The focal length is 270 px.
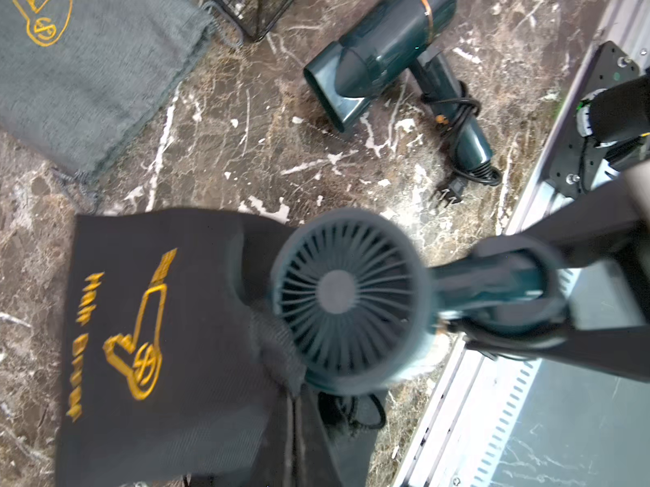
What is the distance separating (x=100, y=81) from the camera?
9.12 inches

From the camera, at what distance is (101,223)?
23.7cm

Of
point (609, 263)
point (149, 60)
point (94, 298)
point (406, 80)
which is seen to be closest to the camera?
point (609, 263)

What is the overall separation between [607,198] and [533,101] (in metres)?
0.338

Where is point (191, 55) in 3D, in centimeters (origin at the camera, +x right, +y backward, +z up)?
(-13.4, -25.8, 17.6)

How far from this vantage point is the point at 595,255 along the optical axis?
149 millimetres

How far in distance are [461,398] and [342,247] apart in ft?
1.176

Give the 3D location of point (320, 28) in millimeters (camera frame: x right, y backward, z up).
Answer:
(-6, -305, 224)

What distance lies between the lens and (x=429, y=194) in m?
0.351

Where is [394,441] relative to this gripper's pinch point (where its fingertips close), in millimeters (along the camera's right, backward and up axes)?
(94, -254, -177)

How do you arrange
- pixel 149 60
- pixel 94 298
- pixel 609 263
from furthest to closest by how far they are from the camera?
pixel 149 60 → pixel 94 298 → pixel 609 263

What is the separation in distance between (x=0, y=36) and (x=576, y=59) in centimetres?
65.6

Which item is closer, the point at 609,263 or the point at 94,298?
the point at 609,263

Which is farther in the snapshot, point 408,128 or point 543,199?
point 543,199

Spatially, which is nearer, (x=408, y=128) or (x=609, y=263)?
(x=609, y=263)

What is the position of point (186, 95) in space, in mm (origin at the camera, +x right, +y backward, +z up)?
(-143, -265, 142)

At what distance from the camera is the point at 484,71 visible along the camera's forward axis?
0.368 m

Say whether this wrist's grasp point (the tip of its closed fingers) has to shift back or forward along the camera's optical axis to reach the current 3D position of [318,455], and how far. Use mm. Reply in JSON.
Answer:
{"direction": "back", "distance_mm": 31}

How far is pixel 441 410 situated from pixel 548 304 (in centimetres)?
30.7

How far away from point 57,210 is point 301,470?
31.0 cm

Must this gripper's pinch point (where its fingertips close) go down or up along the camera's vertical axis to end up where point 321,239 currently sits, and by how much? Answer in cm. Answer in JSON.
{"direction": "up", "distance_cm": 5.2}

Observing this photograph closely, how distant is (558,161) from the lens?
39.6 centimetres

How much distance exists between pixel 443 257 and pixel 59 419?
445mm

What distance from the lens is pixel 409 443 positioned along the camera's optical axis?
1.164ft

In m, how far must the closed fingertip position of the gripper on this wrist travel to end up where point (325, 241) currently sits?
0.056

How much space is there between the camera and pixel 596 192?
135mm

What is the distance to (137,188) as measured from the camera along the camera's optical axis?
9.94 inches
